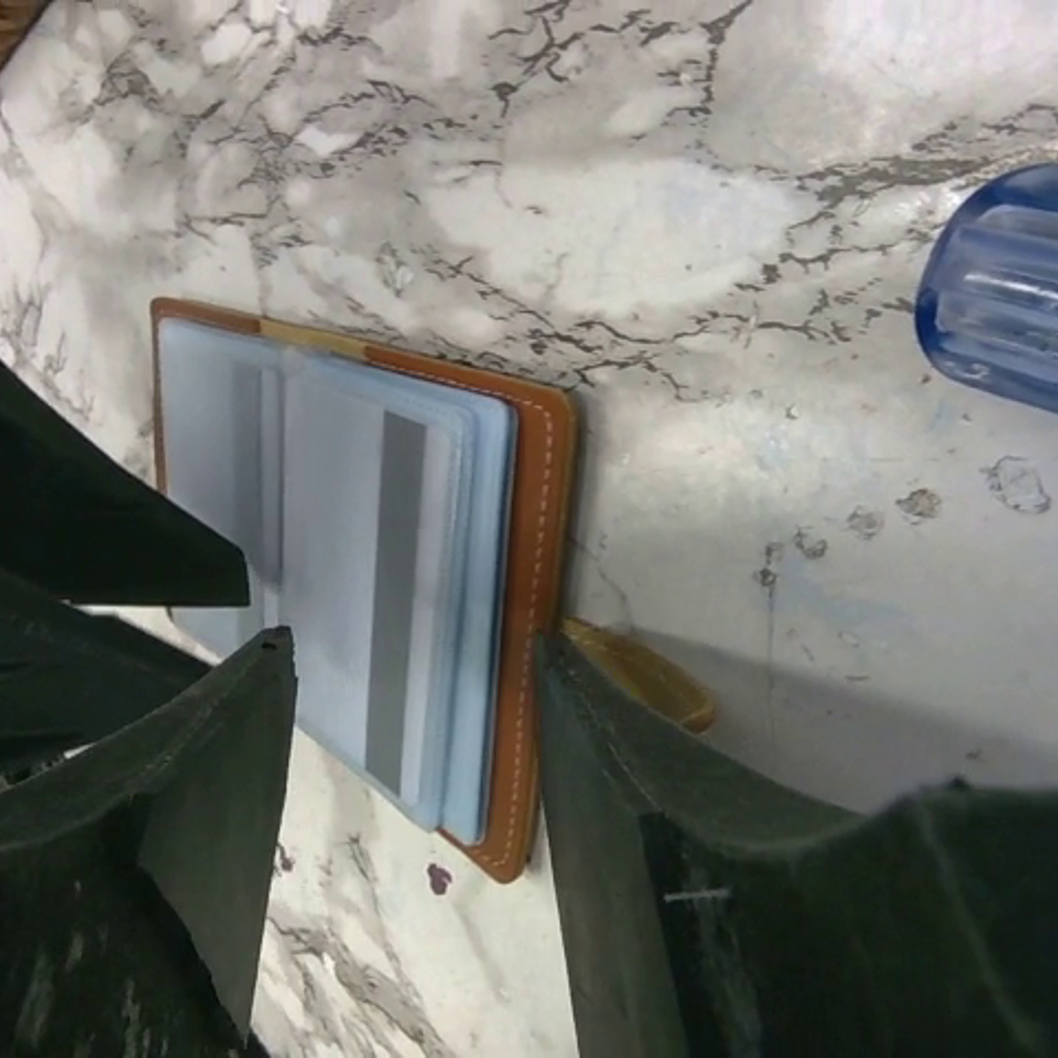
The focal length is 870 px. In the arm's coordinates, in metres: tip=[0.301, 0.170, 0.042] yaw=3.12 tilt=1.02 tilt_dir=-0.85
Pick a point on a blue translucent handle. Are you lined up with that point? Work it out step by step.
Blue translucent handle: pixel (1032, 285)
Where the gripper would land if lowered vertically: (498, 622)
Gap right in the image ≈ 0.085 m
Gap up in the image ≈ 0.055 m
Image right, in the arm's axes = (cos(yaw), sin(yaw)) = (cos(3.12), sin(3.12)) = (-1.000, 0.022)
Image up, in the arm's axes = (-sin(yaw), cos(yaw)) = (-0.022, -1.000)
Move = gap right × image right + gap up × image up = 0.085 × (-1.000, 0.022) + 0.055 × (-0.022, -1.000) = (-0.086, -0.053) m
Goal = tip + move = (0.301, 0.170) + (-0.086, -0.053) = (0.215, 0.117) m
Distance to move = √((-0.086)² + (-0.053)²) = 0.101 m
Lined up (within 0.02 m)? 0.101 ≥ 0.02, so no
